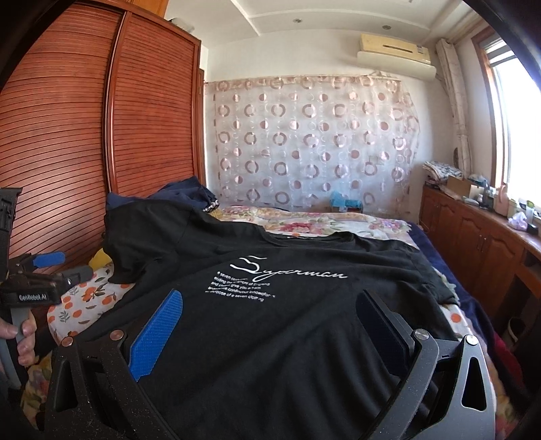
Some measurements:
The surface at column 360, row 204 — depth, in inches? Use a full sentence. The distance between the lens and the surface at column 360, row 204 is 74 inches.
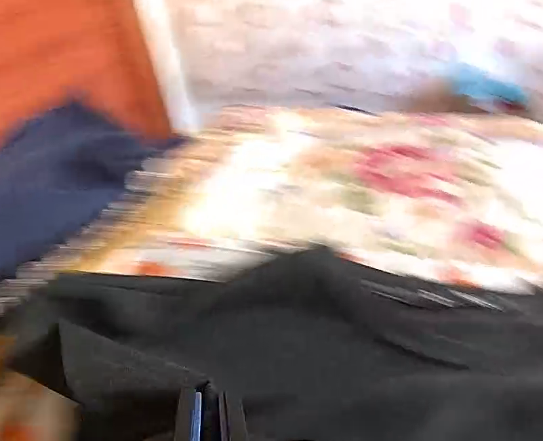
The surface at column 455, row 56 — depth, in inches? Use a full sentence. The distance between the lens and the surface at column 455, row 56 is 63 inches.
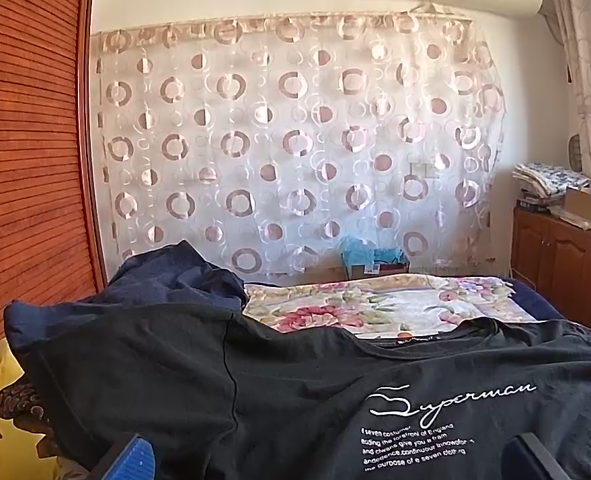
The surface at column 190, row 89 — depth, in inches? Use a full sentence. The distance between the lens and the surface at column 190, row 89 is 78 inches.
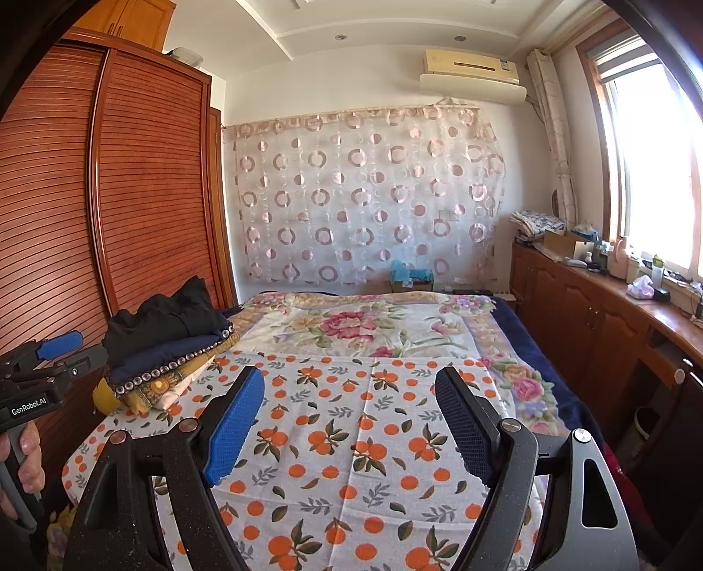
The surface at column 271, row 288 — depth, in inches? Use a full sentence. The distance between the lens and the surface at column 271, row 288 is 90 inches.
